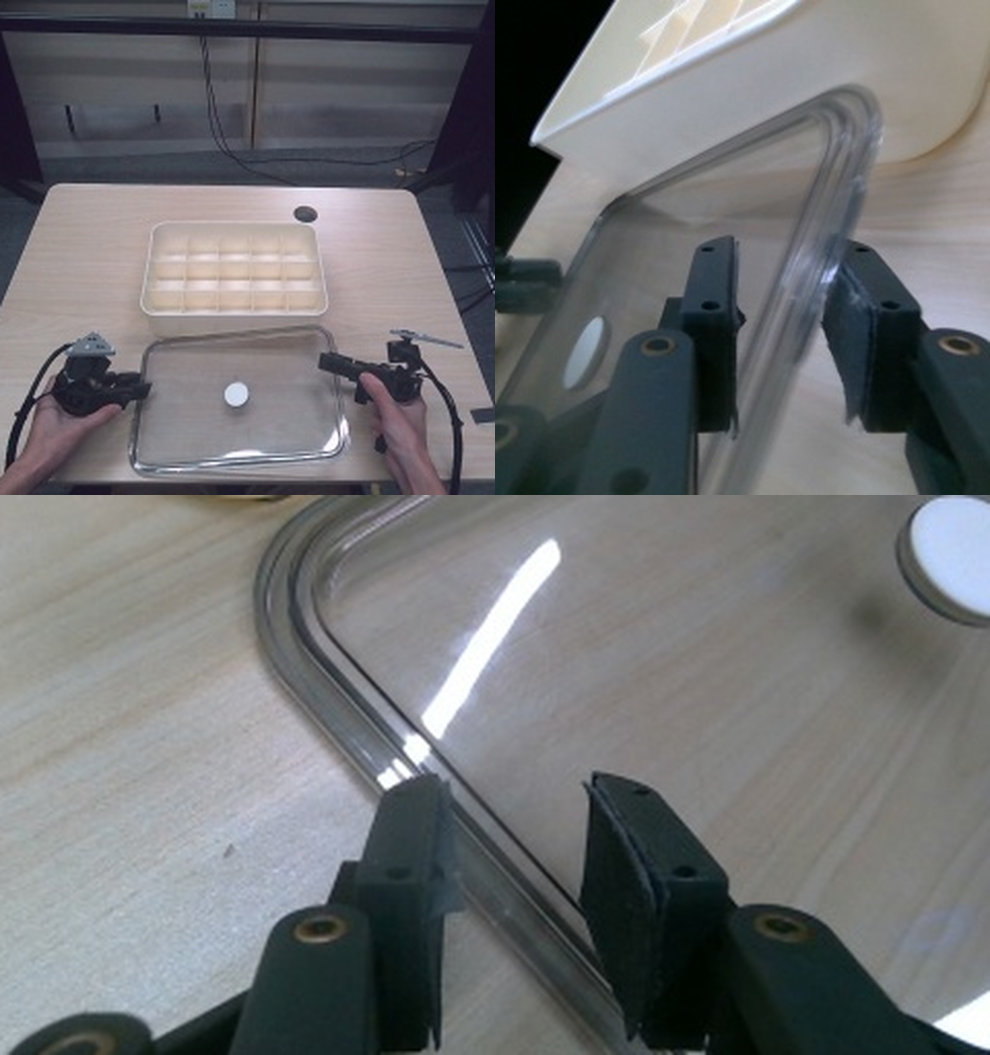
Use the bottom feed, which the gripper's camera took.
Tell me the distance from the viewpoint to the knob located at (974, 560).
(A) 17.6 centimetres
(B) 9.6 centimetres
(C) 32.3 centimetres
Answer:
A
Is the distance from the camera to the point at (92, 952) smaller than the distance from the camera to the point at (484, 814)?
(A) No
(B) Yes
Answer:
B
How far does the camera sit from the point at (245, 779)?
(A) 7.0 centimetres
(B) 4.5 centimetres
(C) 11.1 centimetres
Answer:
C
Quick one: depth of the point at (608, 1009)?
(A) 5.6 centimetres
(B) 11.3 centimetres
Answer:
B
